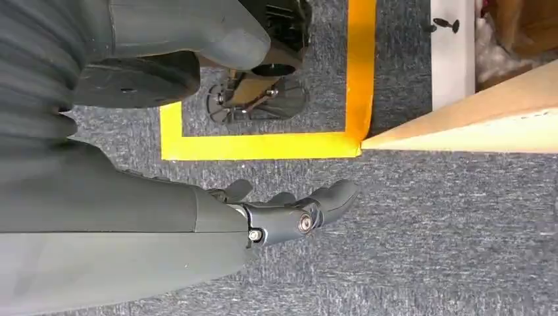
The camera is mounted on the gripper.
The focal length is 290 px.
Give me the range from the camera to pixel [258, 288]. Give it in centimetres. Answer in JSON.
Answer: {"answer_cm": 70.7}
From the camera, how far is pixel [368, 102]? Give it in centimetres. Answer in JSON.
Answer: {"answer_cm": 65.7}
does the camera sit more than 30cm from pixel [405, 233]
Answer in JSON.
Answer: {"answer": true}
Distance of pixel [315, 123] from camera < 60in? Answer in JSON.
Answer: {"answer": true}
